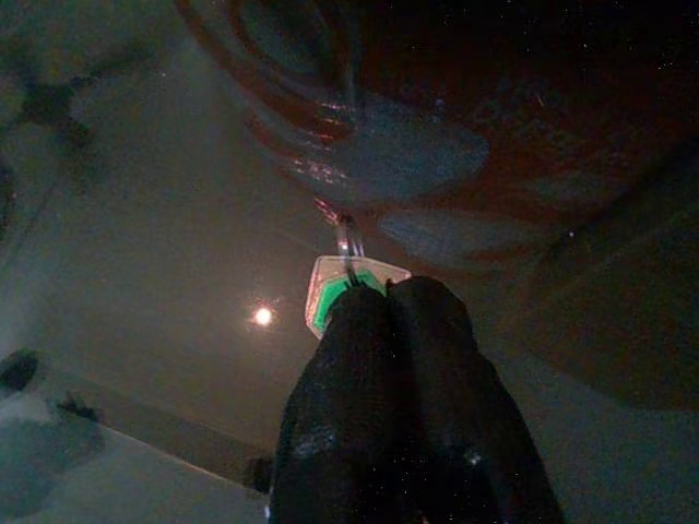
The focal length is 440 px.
Find the depth of the spot at pixel <306, 389>. [meters] No need to be exact.
Answer: 0.07
Distance of the spot at pixel <423, 330> from camera < 0.1 metres?
Answer: yes
Seen from the camera, which is farther off, the spot at pixel <362, 459> or the spot at pixel <369, 277>?
Answer: spot at pixel <369, 277>
What's the depth to the spot at pixel <387, 408> in meters? No need to be exact.
Answer: 0.06
Quick one: depth of the spot at pixel <365, 356> in meters? No need to be exact.
Answer: 0.07
Distance, the spot at pixel <423, 330> to the spot at pixel <387, 408> in meters? No need to be exact.
Answer: 0.02
Say the depth of the spot at pixel <410, 359>. [meters] No need to be exact.
Answer: 0.07
Estimate the true distance between the spot at pixel <365, 356> and the spot at pixel <369, 277>. [meters] No need to be exact.
Answer: 0.04
